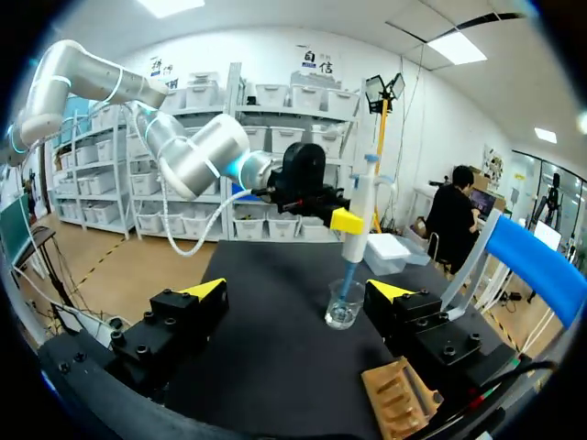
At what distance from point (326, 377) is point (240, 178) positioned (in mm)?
404

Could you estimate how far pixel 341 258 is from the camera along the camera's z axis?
554 mm

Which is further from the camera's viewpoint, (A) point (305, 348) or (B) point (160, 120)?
(B) point (160, 120)

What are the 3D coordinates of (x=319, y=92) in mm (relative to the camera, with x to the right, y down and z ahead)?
(199, -1092, 1478)

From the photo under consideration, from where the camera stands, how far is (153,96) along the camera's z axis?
1.220ft

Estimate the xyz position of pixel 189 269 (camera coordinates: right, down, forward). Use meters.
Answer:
(-0.950, 0.491, 1.466)

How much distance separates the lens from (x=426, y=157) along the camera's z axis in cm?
228.7

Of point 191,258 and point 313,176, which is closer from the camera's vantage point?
point 313,176

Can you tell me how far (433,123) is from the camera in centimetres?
211.4

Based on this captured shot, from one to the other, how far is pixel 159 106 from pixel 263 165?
45.0 centimetres

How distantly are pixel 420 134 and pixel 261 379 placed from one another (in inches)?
117.45

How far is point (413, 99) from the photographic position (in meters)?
1.973

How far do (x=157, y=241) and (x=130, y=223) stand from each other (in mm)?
555

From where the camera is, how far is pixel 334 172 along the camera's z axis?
7.312 ft

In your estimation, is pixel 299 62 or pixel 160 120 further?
pixel 299 62

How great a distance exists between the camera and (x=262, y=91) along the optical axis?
146.5 centimetres

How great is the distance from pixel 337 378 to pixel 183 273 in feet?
5.251

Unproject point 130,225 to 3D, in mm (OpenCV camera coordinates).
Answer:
(-2090, 148, 1756)

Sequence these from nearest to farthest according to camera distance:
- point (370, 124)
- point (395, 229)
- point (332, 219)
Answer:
point (332, 219) < point (370, 124) < point (395, 229)

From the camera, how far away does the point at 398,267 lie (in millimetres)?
479

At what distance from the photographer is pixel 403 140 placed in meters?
2.165

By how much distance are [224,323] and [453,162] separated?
3599 mm

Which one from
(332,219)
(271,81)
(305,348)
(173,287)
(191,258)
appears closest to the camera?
(332,219)
